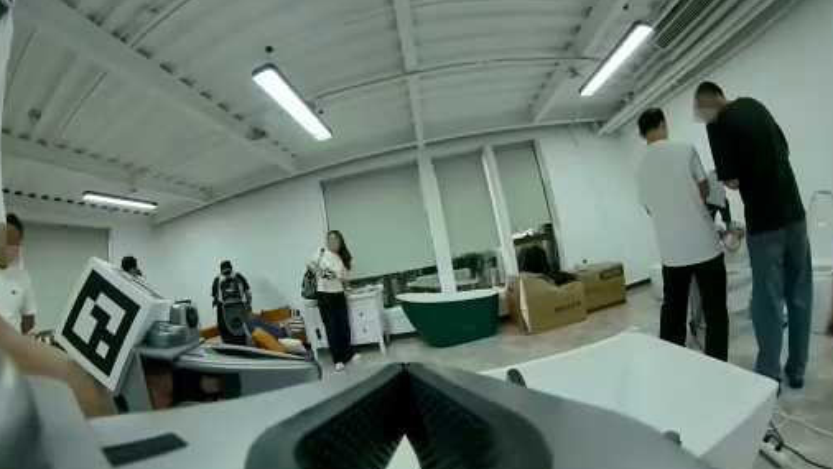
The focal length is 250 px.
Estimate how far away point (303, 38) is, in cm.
146.8
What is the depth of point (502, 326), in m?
2.97
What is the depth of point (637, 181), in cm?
292.6
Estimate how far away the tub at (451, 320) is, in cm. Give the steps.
Physical size ≈ 102.1 cm
Edges: (410, 321), (497, 315)
Apparent size = √((497 - 410)² + (321 - 315)²) = 87 px
Depth = focal length · physical size / apparent size = 250 · 102.1 / 87 = 293.4 cm
